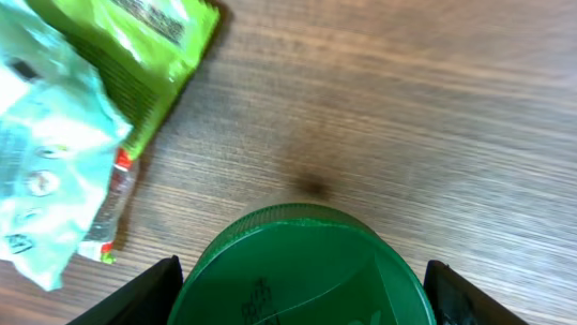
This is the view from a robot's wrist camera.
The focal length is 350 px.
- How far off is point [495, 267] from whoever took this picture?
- 182 mm
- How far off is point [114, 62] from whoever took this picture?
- 149 mm
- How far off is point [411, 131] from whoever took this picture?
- 150 mm
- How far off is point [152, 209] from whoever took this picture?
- 206 mm
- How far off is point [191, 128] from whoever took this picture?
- 171 mm
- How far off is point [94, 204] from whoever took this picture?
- 176 mm
